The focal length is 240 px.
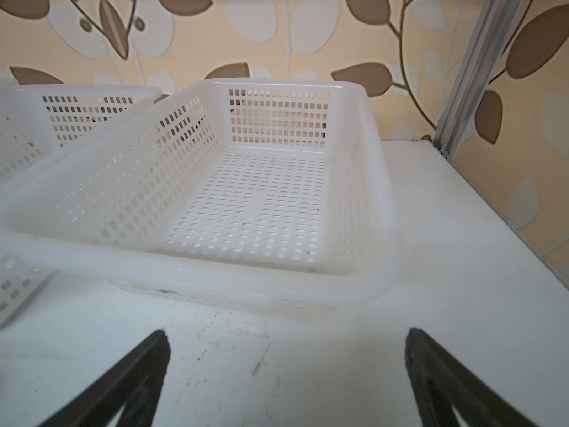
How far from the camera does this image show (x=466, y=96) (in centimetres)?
40.8

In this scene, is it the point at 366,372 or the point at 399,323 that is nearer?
the point at 366,372

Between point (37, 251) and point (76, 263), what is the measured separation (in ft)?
0.086

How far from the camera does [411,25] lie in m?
0.373

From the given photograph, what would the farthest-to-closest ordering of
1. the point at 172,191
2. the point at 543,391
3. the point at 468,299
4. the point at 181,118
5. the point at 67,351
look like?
the point at 181,118 → the point at 172,191 → the point at 468,299 → the point at 67,351 → the point at 543,391

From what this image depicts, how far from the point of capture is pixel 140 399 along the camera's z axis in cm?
8.2

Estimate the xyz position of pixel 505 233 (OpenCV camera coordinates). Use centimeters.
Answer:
(25.6, 2.1, 27.5)

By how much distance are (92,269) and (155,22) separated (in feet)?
1.372

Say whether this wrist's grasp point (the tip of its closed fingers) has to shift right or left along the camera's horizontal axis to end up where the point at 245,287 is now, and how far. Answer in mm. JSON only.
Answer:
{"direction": "left", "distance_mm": 19}

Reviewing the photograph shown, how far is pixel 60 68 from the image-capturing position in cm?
42.5

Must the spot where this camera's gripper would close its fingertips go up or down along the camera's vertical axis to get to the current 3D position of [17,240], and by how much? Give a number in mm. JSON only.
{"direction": "up", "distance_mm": 34}

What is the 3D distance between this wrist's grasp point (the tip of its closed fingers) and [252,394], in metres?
0.108

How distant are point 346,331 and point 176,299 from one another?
0.504ft

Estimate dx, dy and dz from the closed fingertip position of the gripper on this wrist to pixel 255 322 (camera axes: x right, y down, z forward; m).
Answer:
(-0.025, 0.040, 0.113)

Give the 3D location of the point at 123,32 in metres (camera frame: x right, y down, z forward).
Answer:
(-0.265, -0.279, 0.389)

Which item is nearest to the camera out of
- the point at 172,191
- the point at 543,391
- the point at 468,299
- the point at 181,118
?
the point at 543,391

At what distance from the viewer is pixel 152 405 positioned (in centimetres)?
8.6

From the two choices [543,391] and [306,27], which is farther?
[306,27]

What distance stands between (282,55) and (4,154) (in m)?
0.450

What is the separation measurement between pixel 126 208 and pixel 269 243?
0.484ft

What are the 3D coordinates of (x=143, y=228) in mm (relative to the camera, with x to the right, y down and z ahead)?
(-150, 15, 258)

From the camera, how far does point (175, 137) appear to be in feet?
1.024

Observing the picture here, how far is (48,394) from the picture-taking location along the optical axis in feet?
0.580

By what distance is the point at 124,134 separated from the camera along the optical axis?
0.244m

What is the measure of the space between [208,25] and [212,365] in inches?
17.51

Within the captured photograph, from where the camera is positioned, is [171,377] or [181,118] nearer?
[171,377]

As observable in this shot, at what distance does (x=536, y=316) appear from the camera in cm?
20.5
